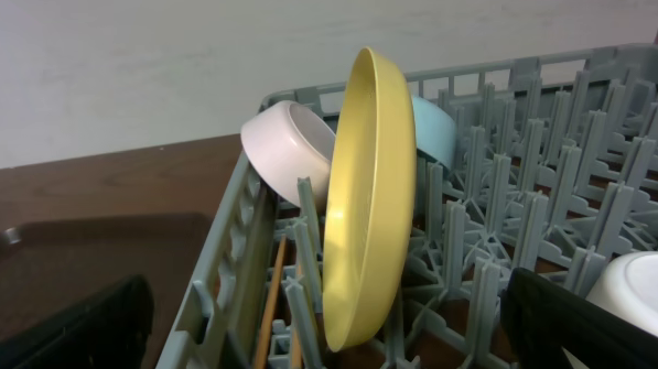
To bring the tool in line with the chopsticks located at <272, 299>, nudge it left.
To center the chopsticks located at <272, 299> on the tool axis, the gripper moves 0.04 m left and 0.14 m down.
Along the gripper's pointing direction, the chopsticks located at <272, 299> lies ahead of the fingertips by 0.15 m.
